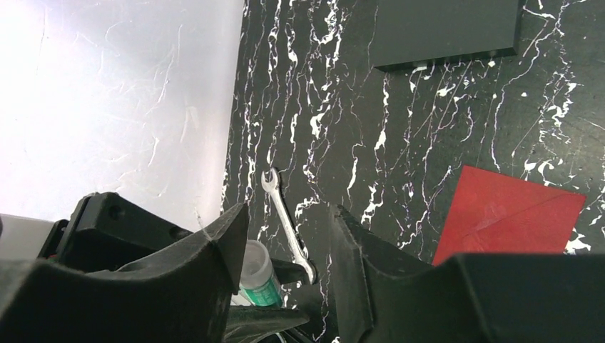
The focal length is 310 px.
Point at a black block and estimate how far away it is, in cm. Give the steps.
Position in the image: (431, 31)
Edge pixels: (375, 35), (518, 35)
Span in pixels = 518 − 375 = 143 px
Physical span ≈ 16.5 cm
Depth = focal length × physical span ÷ span in pixels = 310 × 16.5 ÷ 143 = 35.8 cm
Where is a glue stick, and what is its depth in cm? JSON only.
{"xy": [259, 284], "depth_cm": 14.3}
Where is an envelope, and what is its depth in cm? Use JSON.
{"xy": [511, 216], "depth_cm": 32.1}
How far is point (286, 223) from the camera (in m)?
0.558
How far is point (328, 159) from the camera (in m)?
0.496
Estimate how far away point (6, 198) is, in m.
0.487
